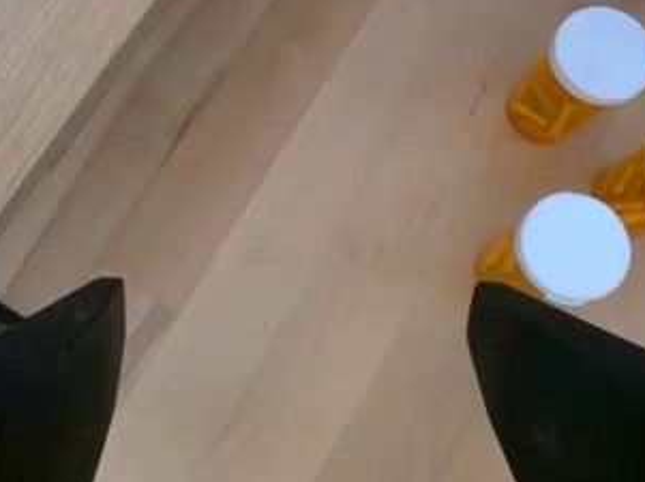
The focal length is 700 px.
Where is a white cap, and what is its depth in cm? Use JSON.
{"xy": [568, 234], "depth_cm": 27.3}
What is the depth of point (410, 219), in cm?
34.1
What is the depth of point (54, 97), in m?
0.200
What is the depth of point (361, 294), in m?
0.330
